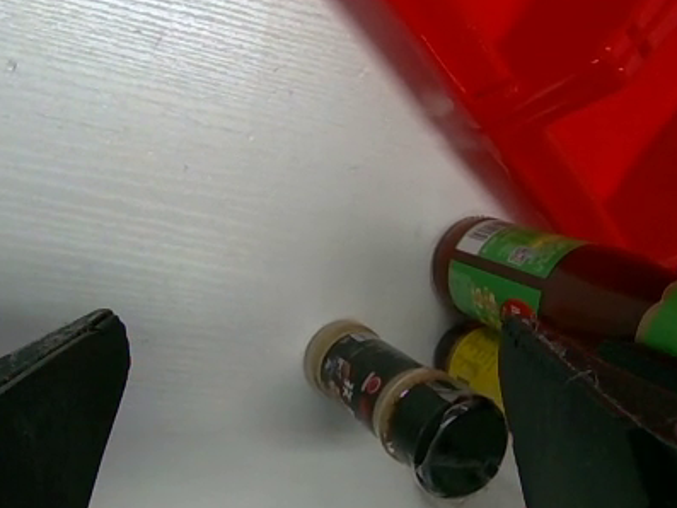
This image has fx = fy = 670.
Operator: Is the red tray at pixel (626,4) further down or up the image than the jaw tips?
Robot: In the image, the red tray at pixel (626,4) appears further up.
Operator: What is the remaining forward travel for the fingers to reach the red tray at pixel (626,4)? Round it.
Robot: The red tray at pixel (626,4) lies ahead of the gripper tips, along the gripper axis, by 0.18 meters.
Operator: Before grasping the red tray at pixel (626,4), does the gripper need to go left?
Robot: No
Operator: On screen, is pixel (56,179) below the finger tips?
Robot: No.
